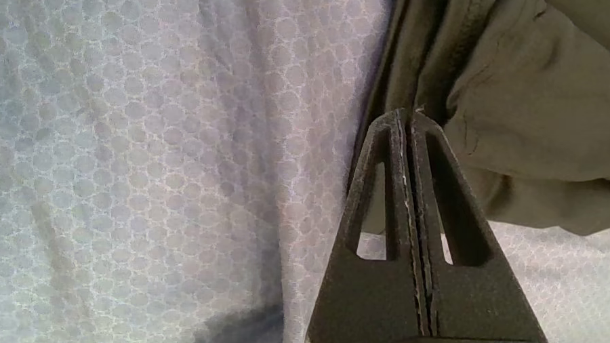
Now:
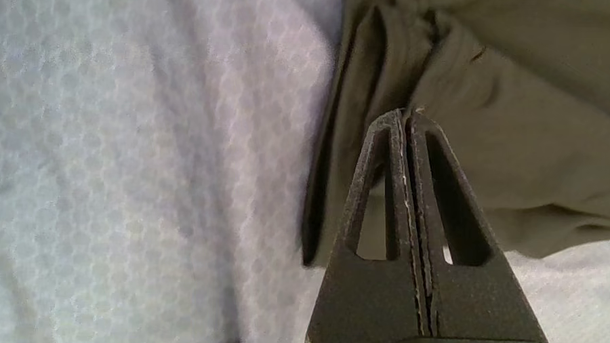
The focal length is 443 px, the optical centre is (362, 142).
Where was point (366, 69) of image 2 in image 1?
[423, 22]
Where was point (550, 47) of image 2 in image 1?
[609, 12]
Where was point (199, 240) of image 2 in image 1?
[240, 199]
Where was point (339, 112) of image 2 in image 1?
[393, 67]
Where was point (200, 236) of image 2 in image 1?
[240, 194]
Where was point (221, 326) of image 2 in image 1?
[259, 289]
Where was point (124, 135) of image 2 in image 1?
[167, 82]
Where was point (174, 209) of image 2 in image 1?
[216, 164]
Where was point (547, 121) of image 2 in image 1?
[605, 90]
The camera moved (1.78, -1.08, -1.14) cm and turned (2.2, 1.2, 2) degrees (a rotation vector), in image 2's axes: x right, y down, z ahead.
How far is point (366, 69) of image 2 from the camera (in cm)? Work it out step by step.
Match in image 1: (423, 22)
Lens distortion: small
Without the rotation = (423, 22) rotated by (-2.2, -1.2, -2) degrees = (409, 38)
Parallax in x = 409 - 366 = 43 px
Pixels from centre = 409 - 362 = 47 px
Depth = (focal length × move right - pixels from centre × move ahead) / parallax = (443 × 1.78 - 47 × (-1.14)) / 43 = (788.54 - (-53.58)) / 43 = 842.12 / 43 = 19.6 cm
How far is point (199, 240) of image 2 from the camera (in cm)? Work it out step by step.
Match in image 1: (240, 199)
Lens distortion: small
Without the rotation = (240, 199) rotated by (-2.2, -1.2, -2) degrees = (232, 221)
Parallax in x = 232 - 199 = 33 px
Pixels from centre = 232 - 362 = -130 px
Depth = (focal length × move right - pixels from centre × move ahead) / parallax = (443 × 1.78 - (-130) × (-1.14)) / 33 = (788.54 - 148.2) / 33 = 640.34 / 33 = 19.4 cm
